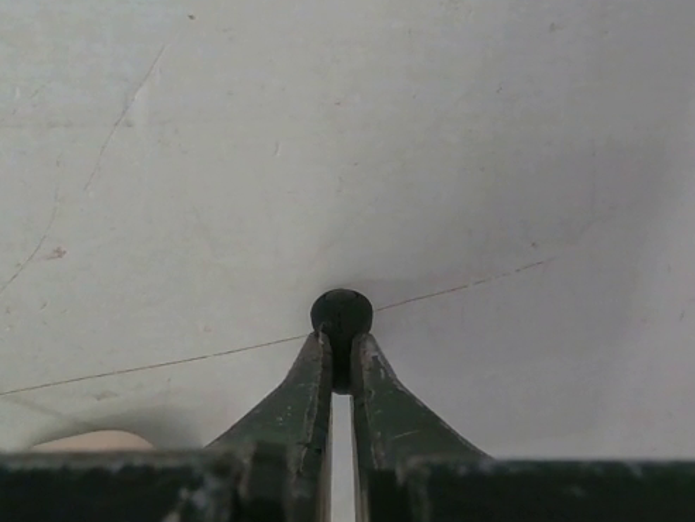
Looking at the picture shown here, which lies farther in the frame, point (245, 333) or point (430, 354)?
point (430, 354)

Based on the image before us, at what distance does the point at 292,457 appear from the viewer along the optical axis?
3.04 inches

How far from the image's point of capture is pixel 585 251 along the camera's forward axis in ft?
0.60

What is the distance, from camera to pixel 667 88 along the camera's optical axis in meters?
0.17

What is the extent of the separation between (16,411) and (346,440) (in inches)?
3.96

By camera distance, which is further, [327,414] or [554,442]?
[554,442]

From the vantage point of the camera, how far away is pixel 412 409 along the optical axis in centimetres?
9.5

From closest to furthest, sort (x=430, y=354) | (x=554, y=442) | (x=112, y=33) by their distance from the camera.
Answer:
(x=112, y=33) → (x=430, y=354) → (x=554, y=442)

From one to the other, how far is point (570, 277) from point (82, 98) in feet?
0.47

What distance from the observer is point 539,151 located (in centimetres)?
16.4

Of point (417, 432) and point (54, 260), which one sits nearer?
point (417, 432)

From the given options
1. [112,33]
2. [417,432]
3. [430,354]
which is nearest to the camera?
[417,432]

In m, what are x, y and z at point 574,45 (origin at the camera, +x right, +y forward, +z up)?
(0.058, 0.155, 0.054)

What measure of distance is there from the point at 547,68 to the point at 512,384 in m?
0.10

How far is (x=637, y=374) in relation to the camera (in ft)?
0.71

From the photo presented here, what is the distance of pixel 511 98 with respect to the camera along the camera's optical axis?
6.09 inches

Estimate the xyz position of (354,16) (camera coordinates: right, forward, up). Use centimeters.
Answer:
(0.2, 13.4, 5.4)

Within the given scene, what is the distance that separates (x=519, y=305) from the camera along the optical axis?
7.22 inches

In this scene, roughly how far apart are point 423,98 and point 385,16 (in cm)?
2.1

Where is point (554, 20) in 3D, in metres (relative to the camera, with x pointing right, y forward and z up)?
(0.051, 0.150, 0.059)

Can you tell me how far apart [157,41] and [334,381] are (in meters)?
0.08

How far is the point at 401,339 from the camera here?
0.570ft
